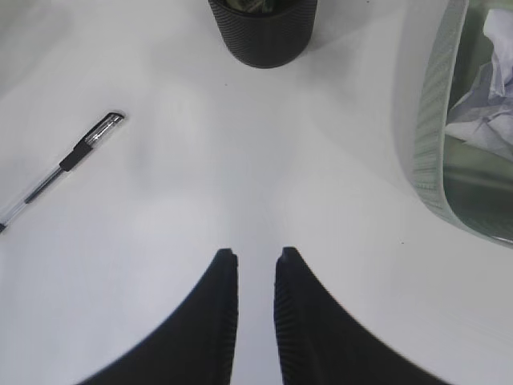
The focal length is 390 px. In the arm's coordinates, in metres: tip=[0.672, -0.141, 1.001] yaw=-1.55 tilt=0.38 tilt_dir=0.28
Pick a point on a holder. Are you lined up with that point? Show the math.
Holder: pixel (264, 36)
Where the gripper would land: (274, 193)
Error right in the picture ≈ -0.005 m
Error up in the picture ≈ 0.112 m
Picture right, in the arm's axes = (cos(yaw), sin(yaw)) = (cos(-1.55), sin(-1.55)) = (0.021, -1.000)
Picture up, in the arm's axes = (-sin(yaw), cos(yaw)) = (1.000, 0.021)
Move = error right × picture right + error up × picture up = -0.005 × (0.021, -1.000) + 0.112 × (1.000, 0.021) = (0.112, 0.007) m
New position = tip + move = (0.672, -0.141) + (0.112, 0.007) = (0.784, -0.134) m
Length of the move = √(0.112² + 0.007²) = 0.112 m
Lined up (within 0.02 m)? 0.112 ≥ 0.02, so no
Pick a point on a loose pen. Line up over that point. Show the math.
Loose pen: pixel (78, 154)
Where the gripper would land: (274, 193)
Error right in the picture ≈ -0.168 m
Error up in the picture ≈ 0.034 m
Picture right, in the arm's axes = (cos(yaw), sin(yaw)) = (cos(-1.55), sin(-1.55)) = (0.021, -1.000)
Picture up, in the arm's axes = (-sin(yaw), cos(yaw)) = (1.000, 0.021)
Move = error right × picture right + error up × picture up = -0.168 × (0.021, -1.000) + 0.034 × (1.000, 0.021) = (0.030, 0.169) m
New position = tip + move = (0.672, -0.141) + (0.030, 0.169) = (0.702, 0.028) m
Length of the move = √(0.030² + 0.169²) = 0.172 m
Lined up already (within 0.02 m)? 0.172 ≥ 0.02, so no
